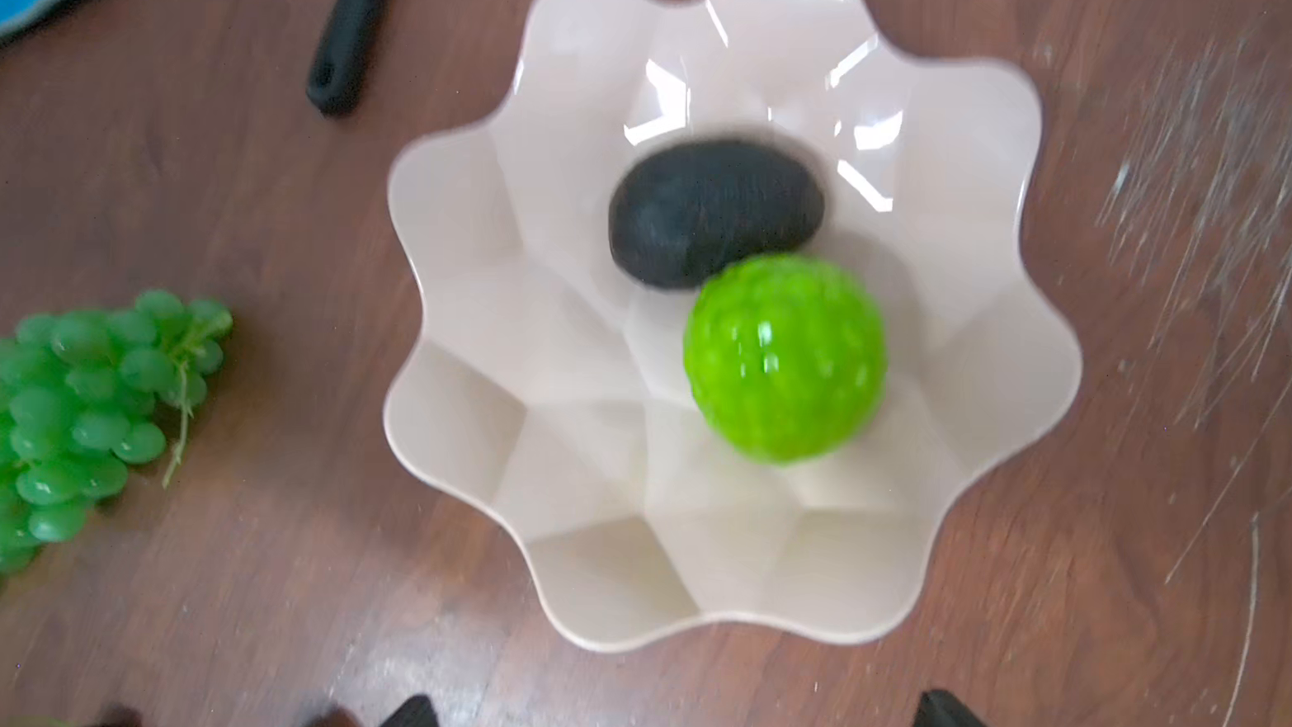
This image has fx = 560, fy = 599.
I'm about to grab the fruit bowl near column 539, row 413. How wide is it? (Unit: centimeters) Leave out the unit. 23.2
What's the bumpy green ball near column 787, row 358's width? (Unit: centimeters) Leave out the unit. 7.0
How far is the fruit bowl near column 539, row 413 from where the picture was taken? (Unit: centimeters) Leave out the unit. 23.7
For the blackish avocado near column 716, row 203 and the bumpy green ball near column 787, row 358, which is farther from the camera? blackish avocado
